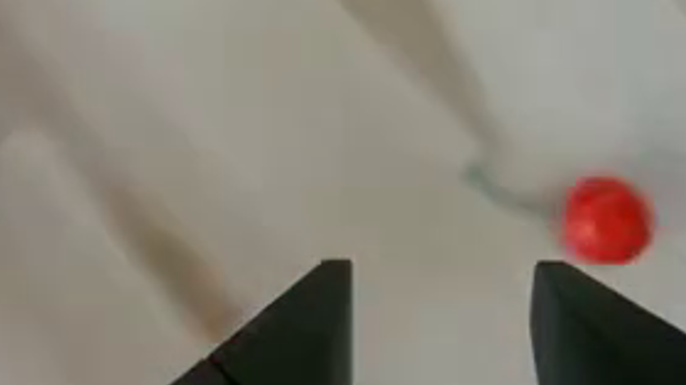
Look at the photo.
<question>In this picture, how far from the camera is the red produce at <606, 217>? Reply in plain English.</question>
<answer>The red produce at <606, 217> sits 22.5 cm from the camera.</answer>
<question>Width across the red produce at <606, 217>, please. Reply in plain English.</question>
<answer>The red produce at <606, 217> measures 2.6 cm across.</answer>
